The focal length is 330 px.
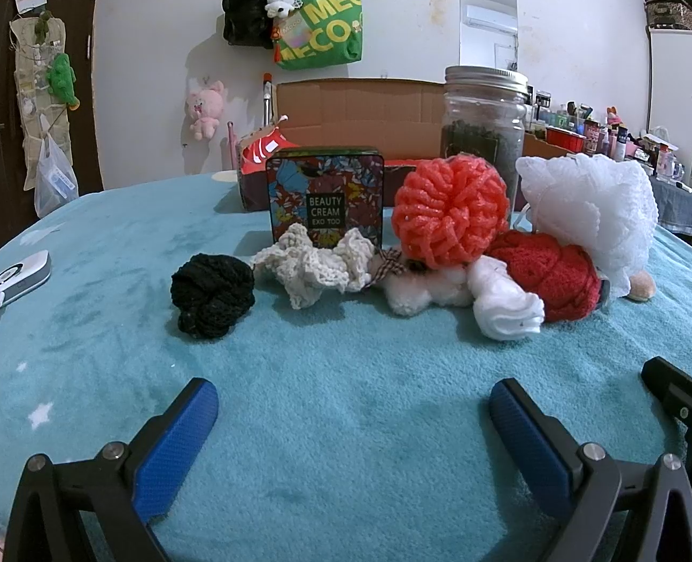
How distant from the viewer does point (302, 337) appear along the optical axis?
0.140 meters

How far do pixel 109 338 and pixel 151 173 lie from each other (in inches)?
61.12

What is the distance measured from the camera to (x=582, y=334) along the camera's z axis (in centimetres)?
13.4

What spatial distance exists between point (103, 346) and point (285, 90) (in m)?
0.466

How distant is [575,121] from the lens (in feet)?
3.601

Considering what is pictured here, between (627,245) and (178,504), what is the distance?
0.214 m

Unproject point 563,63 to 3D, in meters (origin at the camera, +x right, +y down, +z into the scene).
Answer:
(1.060, -1.087, 1.077)

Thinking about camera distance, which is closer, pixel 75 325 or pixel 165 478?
pixel 165 478

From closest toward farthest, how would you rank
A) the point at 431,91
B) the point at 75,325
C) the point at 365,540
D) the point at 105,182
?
the point at 365,540 → the point at 75,325 → the point at 431,91 → the point at 105,182

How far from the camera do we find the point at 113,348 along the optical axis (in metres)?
0.128

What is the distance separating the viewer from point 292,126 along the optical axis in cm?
48.1

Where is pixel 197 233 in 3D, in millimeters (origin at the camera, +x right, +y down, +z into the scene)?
(-124, -40, 252)

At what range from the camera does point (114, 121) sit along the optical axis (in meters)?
1.169

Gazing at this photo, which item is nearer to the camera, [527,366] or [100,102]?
[527,366]

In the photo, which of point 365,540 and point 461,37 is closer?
point 365,540

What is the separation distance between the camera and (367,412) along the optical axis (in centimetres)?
10.5

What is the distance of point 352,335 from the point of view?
0.141 meters

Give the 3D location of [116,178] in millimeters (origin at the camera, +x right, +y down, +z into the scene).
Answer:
(-1174, -532, 1317)

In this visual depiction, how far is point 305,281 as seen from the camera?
14.2 cm

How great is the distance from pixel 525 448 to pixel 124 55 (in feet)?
6.013

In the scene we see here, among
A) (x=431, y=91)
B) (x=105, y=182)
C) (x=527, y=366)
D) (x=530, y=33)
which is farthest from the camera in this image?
(x=105, y=182)

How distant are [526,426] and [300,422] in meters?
0.071

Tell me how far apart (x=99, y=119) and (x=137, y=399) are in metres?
1.782
